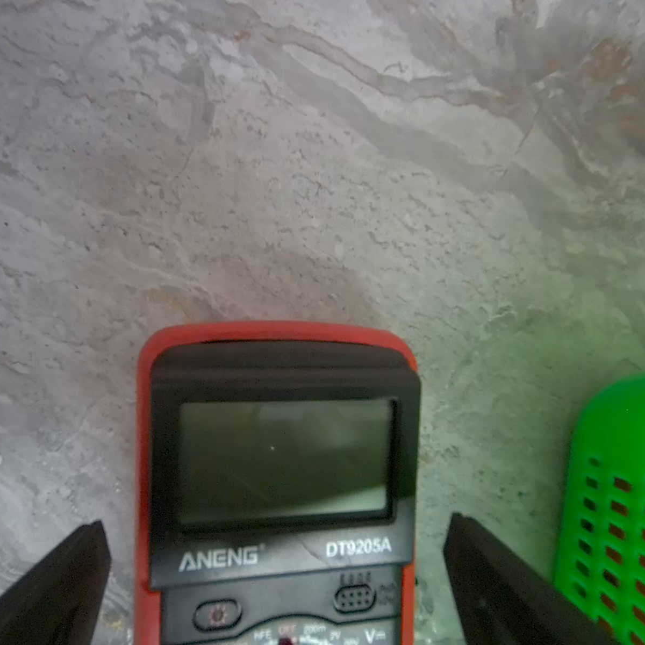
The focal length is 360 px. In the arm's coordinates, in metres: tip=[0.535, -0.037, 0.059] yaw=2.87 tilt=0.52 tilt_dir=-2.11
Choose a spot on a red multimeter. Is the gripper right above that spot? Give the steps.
Red multimeter: pixel (279, 464)
Where the gripper would land: (272, 521)
Error right in the image ≈ 0.002 m
Error up in the image ≈ 0.015 m
Image right, in the arm's axes = (cos(yaw), sin(yaw)) = (cos(2.87), sin(2.87)) = (-0.963, 0.268)
Image up, in the arm's axes = (-sin(yaw), cos(yaw)) = (-0.268, -0.963)
Move = error right × image right + error up × image up = 0.002 × (-0.963, 0.268) + 0.015 × (-0.268, -0.963) = (-0.006, -0.014) m
Goal = tip + move = (0.535, -0.037) + (-0.006, -0.014) = (0.529, -0.051) m
Distance to move = √((-0.006)² + (-0.014)²) = 0.015 m
Lined up (within 0.02 m)? 0.015 < 0.02, so yes
